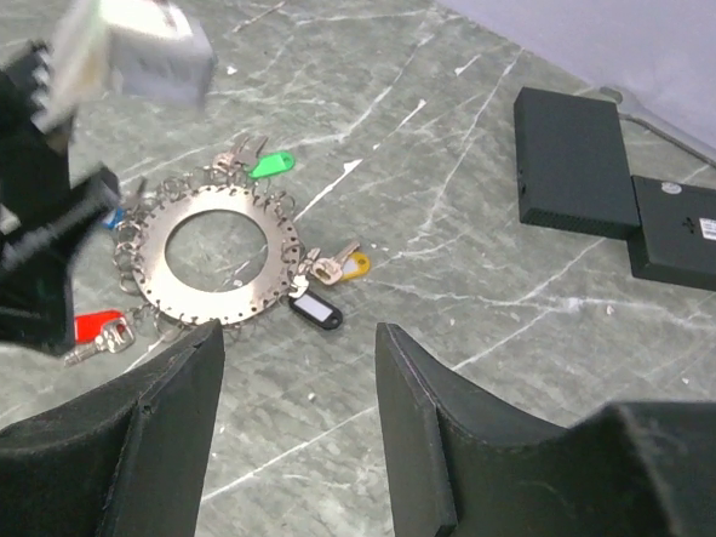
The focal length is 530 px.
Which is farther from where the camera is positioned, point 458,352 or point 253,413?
point 458,352

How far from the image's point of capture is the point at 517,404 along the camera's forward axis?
1.344 ft

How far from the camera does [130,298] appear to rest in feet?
1.346

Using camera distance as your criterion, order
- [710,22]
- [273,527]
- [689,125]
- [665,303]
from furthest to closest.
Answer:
[689,125] → [710,22] → [665,303] → [273,527]

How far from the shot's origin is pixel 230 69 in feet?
1.819

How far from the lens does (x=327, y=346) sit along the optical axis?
413 millimetres

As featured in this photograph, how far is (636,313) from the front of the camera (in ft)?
1.528

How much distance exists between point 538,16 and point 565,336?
38.0cm

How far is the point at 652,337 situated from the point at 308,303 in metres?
0.289

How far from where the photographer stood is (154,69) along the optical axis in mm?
207

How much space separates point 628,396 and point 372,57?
0.424m

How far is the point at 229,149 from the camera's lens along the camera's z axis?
0.498 m

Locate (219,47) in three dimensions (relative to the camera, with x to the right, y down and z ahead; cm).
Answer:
(-15.4, -24.4, 57.0)

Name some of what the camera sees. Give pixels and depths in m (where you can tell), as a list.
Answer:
- green key (270, 166): 0.492 m
- black tag (319, 308): 0.420 m
- keyring (280, 255)
- yellow key (353, 267): 0.450 m

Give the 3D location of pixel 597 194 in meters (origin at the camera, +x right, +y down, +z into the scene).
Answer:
(0.218, -0.067, 0.494)

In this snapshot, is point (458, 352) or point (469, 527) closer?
point (469, 527)

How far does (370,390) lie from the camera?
39.9 centimetres

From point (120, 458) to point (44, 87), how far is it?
0.652 ft
